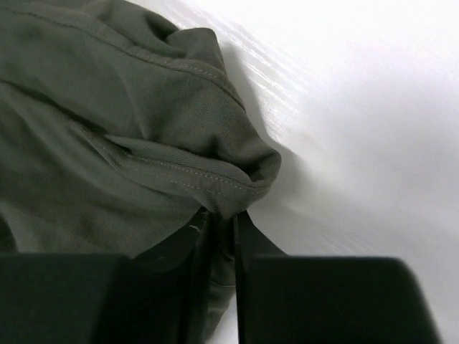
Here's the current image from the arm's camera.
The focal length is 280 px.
what depth is the shorts at (229, 190) at
(in m) Round it. 0.12m
